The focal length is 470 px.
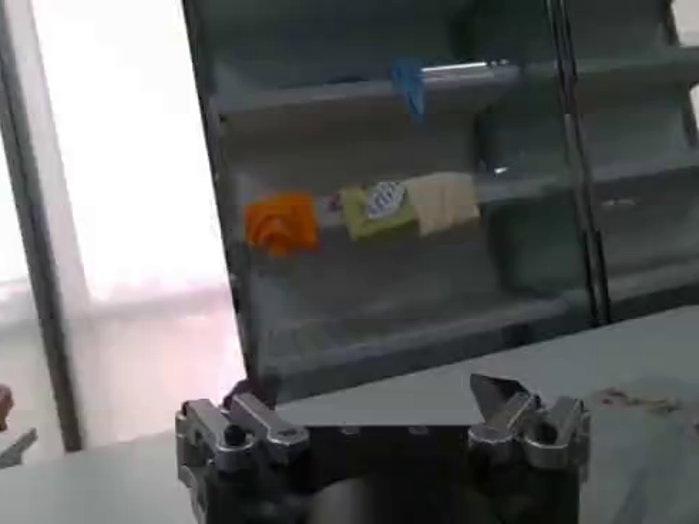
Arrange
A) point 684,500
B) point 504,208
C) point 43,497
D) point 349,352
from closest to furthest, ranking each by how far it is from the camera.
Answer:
point 684,500 < point 43,497 < point 349,352 < point 504,208

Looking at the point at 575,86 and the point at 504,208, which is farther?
the point at 504,208

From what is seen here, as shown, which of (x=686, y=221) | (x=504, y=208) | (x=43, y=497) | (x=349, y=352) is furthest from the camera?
(x=686, y=221)

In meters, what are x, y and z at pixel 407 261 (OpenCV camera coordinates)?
(0.205, -0.002, 1.660)

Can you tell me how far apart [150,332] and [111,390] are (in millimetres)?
254

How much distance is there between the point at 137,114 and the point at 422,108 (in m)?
1.059

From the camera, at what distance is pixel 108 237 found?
169.4 centimetres

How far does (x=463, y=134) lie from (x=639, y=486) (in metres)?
1.531

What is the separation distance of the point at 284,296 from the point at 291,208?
0.452 meters

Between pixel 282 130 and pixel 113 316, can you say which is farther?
pixel 113 316

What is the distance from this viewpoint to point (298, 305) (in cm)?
159.0

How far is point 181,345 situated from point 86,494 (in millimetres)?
1274

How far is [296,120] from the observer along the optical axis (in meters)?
1.396

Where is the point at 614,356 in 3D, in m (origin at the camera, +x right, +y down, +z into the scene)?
(0.367, 0.131, 0.647)

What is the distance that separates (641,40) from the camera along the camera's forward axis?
1.823 metres

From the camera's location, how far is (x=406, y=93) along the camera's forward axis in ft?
4.239

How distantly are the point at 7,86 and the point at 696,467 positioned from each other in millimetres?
2087

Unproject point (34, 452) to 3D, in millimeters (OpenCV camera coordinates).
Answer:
(-1135, 686, 1666)

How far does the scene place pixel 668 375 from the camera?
0.542 m

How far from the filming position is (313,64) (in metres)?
1.632

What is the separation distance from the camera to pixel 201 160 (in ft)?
5.653

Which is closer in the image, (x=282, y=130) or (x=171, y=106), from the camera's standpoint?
(x=282, y=130)

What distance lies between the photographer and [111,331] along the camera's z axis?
170.1cm
